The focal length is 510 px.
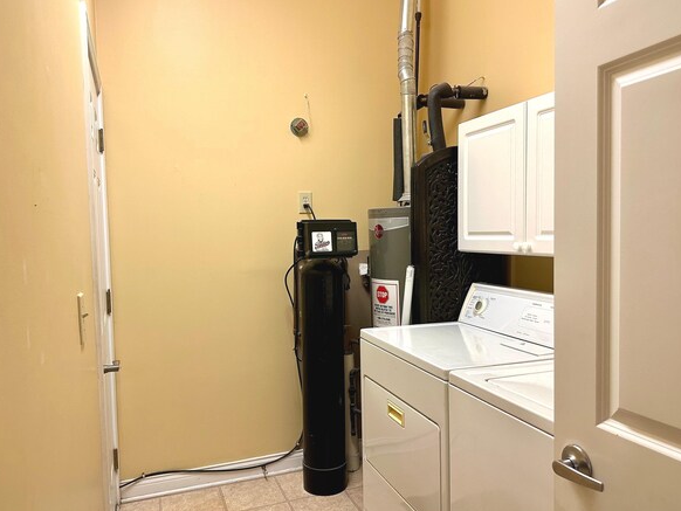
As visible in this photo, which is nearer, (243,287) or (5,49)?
(5,49)

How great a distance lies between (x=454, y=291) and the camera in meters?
2.41

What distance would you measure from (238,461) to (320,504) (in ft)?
1.76

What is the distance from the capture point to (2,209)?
0.66 metres

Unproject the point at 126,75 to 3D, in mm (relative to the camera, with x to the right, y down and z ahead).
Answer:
(-1051, -886, 2504)

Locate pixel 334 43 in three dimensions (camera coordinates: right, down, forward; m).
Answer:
(-0.04, -1.19, 2.89)

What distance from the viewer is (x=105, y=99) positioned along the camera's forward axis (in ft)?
8.12

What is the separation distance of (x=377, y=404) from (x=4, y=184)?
1.70 metres

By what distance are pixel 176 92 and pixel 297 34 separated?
2.46 feet

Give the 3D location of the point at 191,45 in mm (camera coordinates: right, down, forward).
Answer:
(-763, -1076, 2611)

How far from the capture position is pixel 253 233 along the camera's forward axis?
2763mm

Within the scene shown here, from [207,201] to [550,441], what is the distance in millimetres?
2026

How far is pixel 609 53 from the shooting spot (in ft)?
2.75

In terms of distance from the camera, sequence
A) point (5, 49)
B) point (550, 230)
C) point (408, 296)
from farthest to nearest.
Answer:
1. point (408, 296)
2. point (550, 230)
3. point (5, 49)

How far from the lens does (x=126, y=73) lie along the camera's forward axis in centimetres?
250

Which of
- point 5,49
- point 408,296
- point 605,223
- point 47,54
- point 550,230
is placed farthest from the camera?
point 408,296

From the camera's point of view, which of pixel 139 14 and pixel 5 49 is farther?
pixel 139 14

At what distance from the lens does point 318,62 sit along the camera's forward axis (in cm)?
287

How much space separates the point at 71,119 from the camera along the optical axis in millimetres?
1405

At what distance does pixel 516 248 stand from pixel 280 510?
5.44 ft

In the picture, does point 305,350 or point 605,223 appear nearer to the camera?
point 605,223

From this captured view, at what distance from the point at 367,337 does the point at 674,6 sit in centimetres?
163

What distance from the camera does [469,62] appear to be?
8.78 ft
